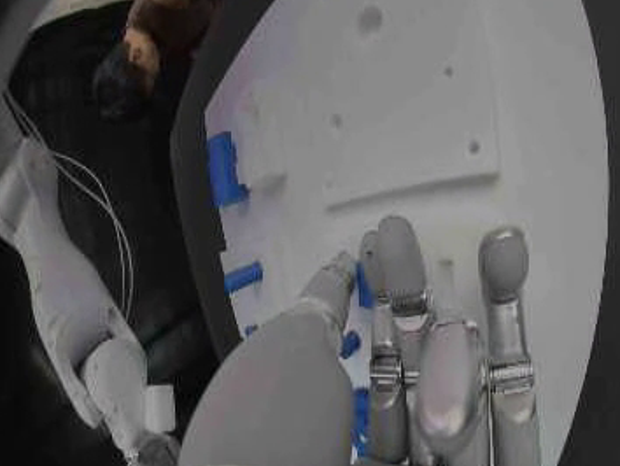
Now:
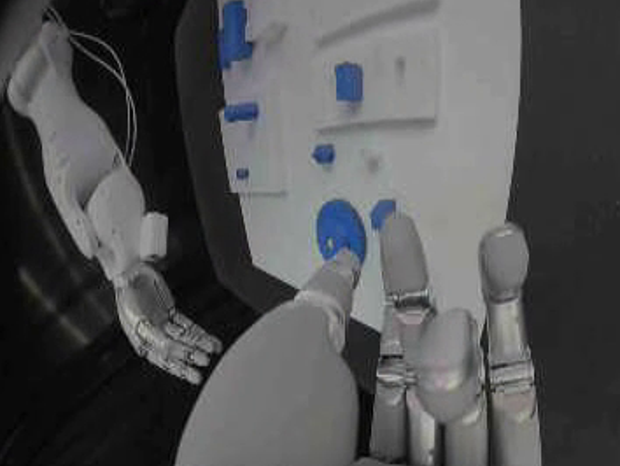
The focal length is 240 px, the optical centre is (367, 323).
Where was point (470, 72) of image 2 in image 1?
[538, 273]
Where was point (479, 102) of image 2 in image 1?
[547, 312]
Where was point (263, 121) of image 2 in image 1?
[269, 283]
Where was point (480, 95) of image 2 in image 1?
[550, 303]
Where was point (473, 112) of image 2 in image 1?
[540, 325]
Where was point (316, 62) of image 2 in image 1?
[325, 227]
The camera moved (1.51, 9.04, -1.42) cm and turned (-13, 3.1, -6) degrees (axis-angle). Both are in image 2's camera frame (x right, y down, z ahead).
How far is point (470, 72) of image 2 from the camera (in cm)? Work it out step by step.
Same point in image 1: (538, 273)
Lens distortion: too large to triangulate
Depth: about 10.7 cm
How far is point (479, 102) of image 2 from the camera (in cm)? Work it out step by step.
Same point in image 1: (547, 312)
Lens distortion: too large to triangulate
Depth: about 11.3 cm
